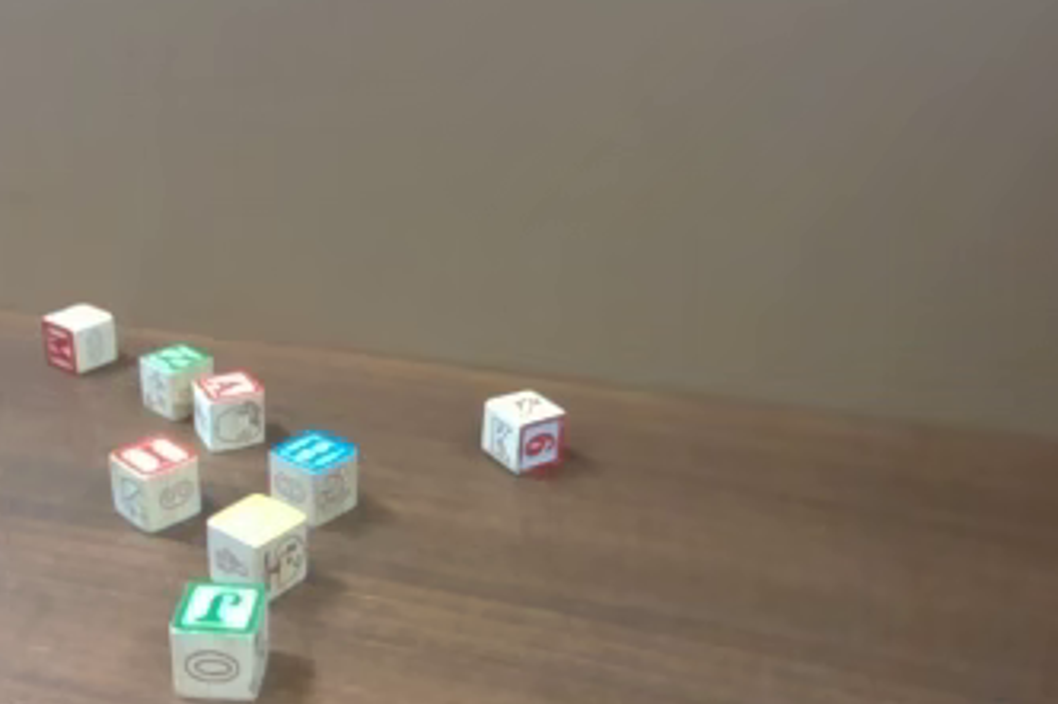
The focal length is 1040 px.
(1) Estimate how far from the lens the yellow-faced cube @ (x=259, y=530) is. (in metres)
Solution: I'd say 0.415 m.
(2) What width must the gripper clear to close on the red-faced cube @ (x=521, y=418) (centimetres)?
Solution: Approximately 4.0 cm.
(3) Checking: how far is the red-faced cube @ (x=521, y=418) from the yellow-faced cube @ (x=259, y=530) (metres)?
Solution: 0.160 m
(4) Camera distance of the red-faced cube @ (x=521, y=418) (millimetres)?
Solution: Its depth is about 517 mm.
